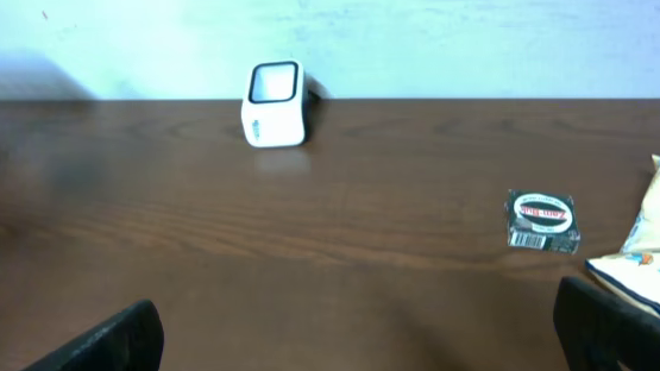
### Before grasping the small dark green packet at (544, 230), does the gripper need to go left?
no

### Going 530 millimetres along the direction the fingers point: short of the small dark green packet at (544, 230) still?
no

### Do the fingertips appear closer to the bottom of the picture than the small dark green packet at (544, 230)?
yes

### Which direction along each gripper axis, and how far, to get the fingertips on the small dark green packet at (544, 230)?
192 millimetres to the right, 128 millimetres down, 253 millimetres forward

